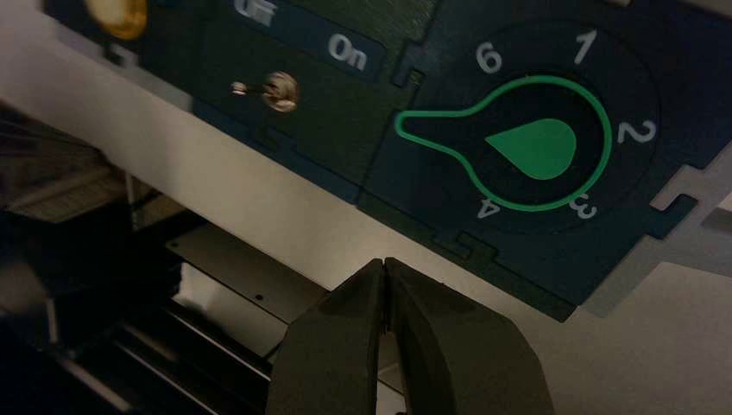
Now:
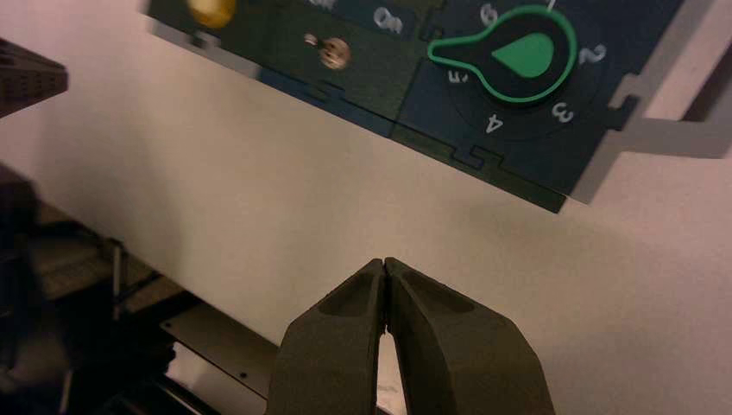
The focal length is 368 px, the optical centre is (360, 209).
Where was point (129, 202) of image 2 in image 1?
[100, 99]
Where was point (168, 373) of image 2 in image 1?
[178, 295]
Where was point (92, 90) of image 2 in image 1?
out of view
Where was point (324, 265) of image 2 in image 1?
hidden
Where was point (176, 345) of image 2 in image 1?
[184, 265]
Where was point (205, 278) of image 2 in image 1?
[202, 192]
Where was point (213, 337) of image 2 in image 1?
[224, 258]
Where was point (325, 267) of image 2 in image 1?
hidden
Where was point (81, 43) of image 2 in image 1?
out of view
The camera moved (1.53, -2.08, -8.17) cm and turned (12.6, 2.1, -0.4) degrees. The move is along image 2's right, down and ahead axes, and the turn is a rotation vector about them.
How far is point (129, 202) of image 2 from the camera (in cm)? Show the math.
Same point in image 1: (100, 99)
Lens distortion: small
Corrected for the turn = (100, 99) rotated by (-12.6, -2.1, 0.4) degrees = (91, 179)
Disparity in x = 91 - 129 = -38 px
Pixels from centre = 91 - 360 = -269 px
Depth = (focal length * move right - pixels from centre * move ahead) / disparity = (368 * 1.53 - (-269) * (-8.17)) / (-38) = (563.04 - 2197.73) / (-38) = -1634.69 / (-38) = 43.0 cm
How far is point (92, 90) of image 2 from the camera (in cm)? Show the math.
Same point in image 1: out of view, so can't triangulate
Estimated depth: about 42.2 cm
